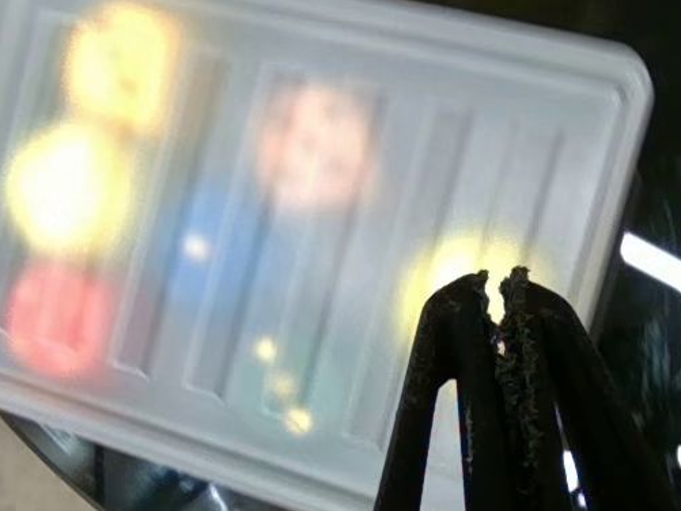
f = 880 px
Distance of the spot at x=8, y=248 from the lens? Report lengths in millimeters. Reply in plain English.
Relative to the camera, the spot at x=8, y=248 sits at a depth of 362 mm.

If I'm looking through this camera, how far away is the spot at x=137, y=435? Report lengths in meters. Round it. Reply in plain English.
The distance between the lens and the spot at x=137, y=435 is 0.33 m.

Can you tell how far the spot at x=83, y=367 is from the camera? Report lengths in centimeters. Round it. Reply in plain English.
The depth of the spot at x=83, y=367 is 35 cm.

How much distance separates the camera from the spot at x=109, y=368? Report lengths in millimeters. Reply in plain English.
The range from the camera to the spot at x=109, y=368 is 349 mm.

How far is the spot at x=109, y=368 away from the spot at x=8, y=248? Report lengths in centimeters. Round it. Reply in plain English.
A string stretched from the spot at x=109, y=368 to the spot at x=8, y=248 would measure 6 cm.

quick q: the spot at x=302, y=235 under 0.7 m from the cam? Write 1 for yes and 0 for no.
1

